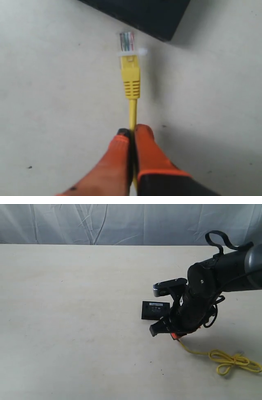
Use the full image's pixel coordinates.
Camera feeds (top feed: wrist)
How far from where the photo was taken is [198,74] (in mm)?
142

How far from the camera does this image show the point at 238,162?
0.502ft

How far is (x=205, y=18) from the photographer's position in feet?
0.440

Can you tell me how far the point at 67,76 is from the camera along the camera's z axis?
0.145 m

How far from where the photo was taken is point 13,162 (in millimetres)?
158

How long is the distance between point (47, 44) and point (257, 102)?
15.3cm

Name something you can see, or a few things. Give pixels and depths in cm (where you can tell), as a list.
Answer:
- black network box (143, 14): 11.1 cm
- clear plug (127, 42)
- yellow ethernet cable (133, 113)

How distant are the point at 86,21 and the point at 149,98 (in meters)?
0.068

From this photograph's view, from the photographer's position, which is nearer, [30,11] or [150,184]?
[150,184]

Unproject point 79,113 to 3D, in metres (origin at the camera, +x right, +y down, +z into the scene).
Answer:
(-0.038, 0.017, 0.150)

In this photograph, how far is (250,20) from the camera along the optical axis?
0.134 m

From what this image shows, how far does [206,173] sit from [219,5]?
12.1 centimetres

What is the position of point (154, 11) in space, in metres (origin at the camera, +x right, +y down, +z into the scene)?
(0.013, -0.043, 0.111)

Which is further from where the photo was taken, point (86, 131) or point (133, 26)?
point (86, 131)

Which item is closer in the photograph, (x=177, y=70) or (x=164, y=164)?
(x=164, y=164)

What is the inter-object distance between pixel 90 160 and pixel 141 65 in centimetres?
8.4

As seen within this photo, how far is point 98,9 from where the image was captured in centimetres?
13.1

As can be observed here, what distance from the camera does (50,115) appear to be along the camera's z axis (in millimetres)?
151
